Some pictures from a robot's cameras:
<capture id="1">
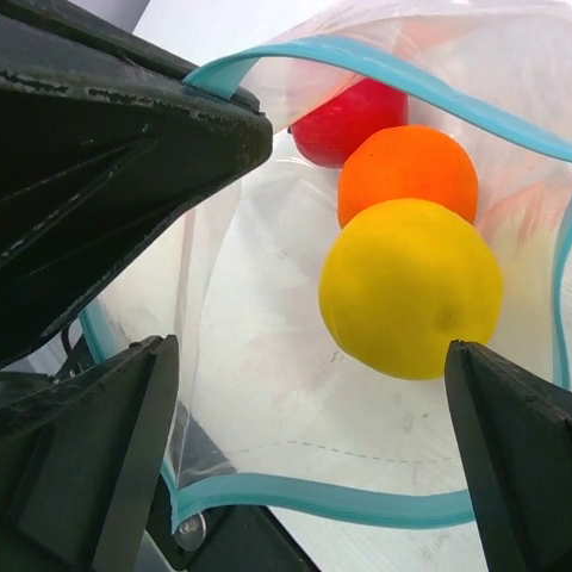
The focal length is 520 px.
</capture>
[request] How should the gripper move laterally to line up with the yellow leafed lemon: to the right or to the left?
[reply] right
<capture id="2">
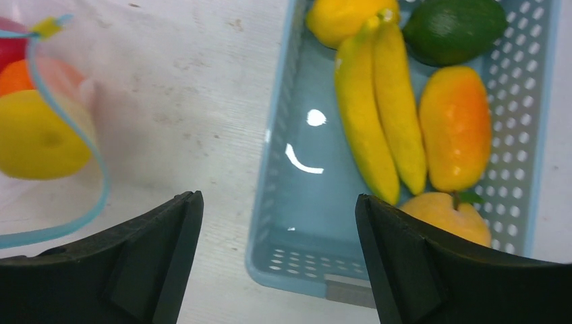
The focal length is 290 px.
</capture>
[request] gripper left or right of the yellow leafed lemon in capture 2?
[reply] right
